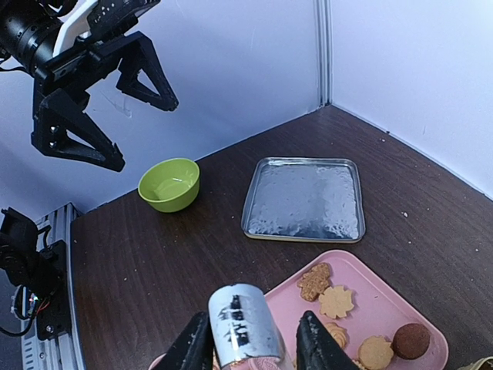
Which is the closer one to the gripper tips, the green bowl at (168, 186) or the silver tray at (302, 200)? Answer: The silver tray.
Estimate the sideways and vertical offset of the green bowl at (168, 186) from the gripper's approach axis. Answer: Left by 15.7 cm, down by 11.0 cm.
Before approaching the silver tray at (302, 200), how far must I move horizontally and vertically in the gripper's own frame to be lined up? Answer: Right by 8.2 cm, down by 10.7 cm.
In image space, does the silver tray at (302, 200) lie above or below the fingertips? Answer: Above.
